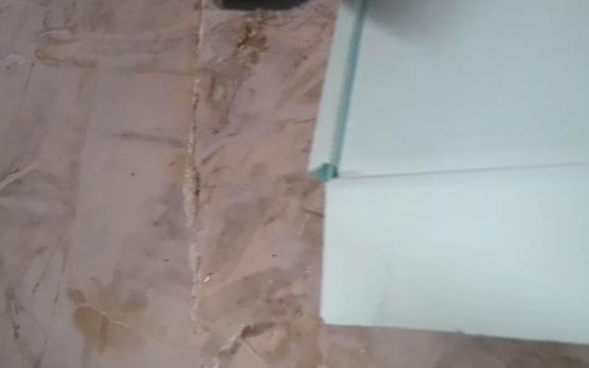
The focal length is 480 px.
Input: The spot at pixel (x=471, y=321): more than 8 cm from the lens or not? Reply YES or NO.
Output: YES.
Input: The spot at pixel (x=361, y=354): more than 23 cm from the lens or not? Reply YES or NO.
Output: NO.
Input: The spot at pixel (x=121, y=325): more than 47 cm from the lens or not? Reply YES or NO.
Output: NO.
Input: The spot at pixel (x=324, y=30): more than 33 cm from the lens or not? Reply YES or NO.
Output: NO.
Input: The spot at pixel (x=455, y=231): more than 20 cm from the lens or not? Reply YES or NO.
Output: NO.
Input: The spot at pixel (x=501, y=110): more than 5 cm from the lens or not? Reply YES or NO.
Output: YES.
